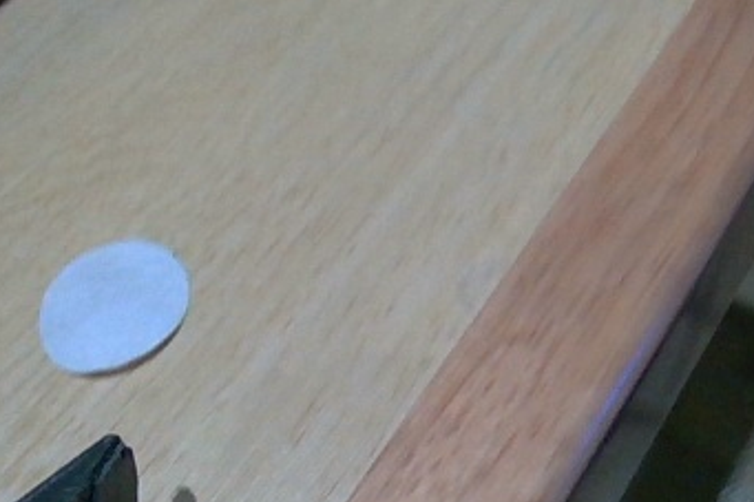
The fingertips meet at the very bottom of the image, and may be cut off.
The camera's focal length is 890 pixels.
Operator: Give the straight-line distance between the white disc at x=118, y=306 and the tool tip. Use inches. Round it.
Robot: The gap is 3 inches.
